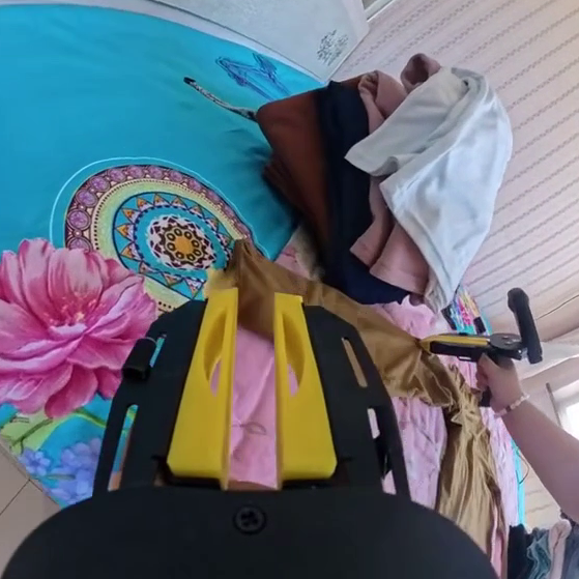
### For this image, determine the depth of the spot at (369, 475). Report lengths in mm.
Roughly 59 millimeters.

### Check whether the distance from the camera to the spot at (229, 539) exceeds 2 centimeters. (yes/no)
Yes.

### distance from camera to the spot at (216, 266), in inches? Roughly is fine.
Roughly 11 inches.

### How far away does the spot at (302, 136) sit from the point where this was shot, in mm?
Roughly 359 millimeters.

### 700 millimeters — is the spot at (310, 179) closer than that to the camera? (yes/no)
Yes.

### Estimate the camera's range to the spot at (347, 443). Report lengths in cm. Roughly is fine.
Roughly 7 centimeters.

